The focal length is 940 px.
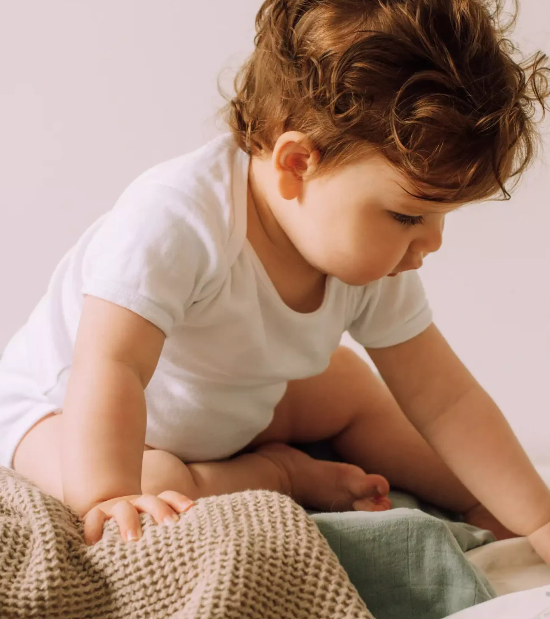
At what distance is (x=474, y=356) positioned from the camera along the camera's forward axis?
1656 millimetres

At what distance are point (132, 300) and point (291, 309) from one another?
22cm

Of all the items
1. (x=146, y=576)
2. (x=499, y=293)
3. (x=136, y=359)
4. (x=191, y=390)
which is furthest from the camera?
(x=499, y=293)

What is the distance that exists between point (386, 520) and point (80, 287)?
0.44 metres

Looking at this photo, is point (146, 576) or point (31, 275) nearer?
point (146, 576)

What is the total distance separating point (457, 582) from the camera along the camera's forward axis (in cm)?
66

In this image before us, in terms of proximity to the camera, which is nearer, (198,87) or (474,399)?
(474,399)

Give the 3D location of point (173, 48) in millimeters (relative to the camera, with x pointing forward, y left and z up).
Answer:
(1633, 174, 448)

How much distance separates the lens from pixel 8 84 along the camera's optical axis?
5.56ft

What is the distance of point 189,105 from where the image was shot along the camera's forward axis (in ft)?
5.42

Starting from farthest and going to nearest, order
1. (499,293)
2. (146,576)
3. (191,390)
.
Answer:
(499,293) → (191,390) → (146,576)

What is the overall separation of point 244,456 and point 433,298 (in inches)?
29.4

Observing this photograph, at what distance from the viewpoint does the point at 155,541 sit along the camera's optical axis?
580 mm

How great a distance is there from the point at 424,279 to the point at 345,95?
2.92ft

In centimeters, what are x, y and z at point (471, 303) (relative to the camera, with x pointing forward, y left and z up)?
(164, -34, 1)

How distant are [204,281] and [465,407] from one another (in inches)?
12.4

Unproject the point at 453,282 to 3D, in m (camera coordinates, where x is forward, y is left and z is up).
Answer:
(1.64, -0.31, 0.05)

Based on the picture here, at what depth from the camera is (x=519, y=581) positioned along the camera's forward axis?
2.59 feet

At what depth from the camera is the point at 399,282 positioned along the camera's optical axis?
1.02 metres

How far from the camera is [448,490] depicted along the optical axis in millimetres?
1025

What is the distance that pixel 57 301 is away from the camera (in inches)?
39.0

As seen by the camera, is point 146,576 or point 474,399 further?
point 474,399

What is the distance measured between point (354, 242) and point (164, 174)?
192mm
